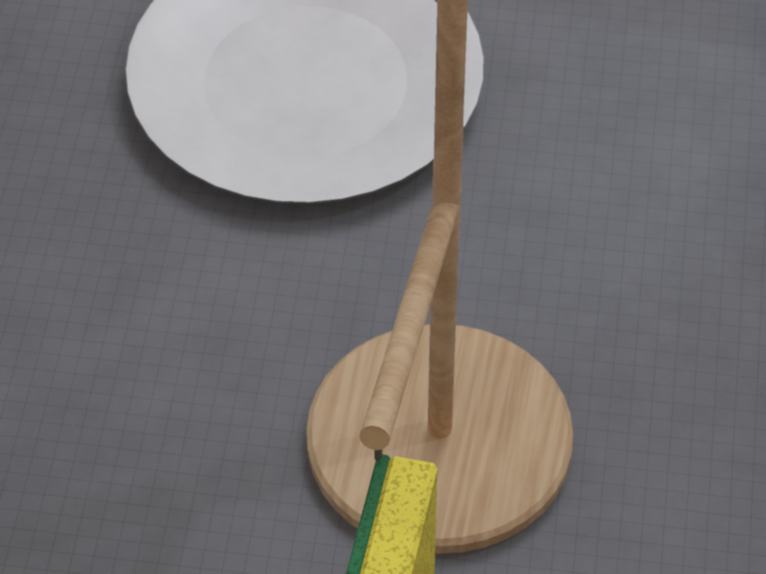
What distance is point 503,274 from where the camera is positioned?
1.460 meters

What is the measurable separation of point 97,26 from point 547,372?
1.310ft

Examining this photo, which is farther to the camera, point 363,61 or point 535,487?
point 363,61

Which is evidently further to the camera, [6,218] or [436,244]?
[6,218]

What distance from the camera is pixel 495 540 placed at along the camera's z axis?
4.400 ft

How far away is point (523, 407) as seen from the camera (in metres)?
1.384

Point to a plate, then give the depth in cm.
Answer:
(293, 92), 154.3 cm

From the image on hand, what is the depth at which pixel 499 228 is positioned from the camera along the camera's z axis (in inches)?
58.30

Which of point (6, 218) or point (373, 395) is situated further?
point (6, 218)

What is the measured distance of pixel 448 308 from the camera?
4.178ft

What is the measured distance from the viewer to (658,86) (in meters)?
1.550

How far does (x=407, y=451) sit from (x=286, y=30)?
13.41 inches

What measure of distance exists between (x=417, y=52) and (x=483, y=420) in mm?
291

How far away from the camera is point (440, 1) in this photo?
1093mm

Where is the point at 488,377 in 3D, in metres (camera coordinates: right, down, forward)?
(0.061, 0.052, 1.397)

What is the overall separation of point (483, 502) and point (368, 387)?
10.0 centimetres

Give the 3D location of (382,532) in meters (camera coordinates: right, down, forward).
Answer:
(0.000, 0.108, 1.065)

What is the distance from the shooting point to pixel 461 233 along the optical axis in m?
1.478
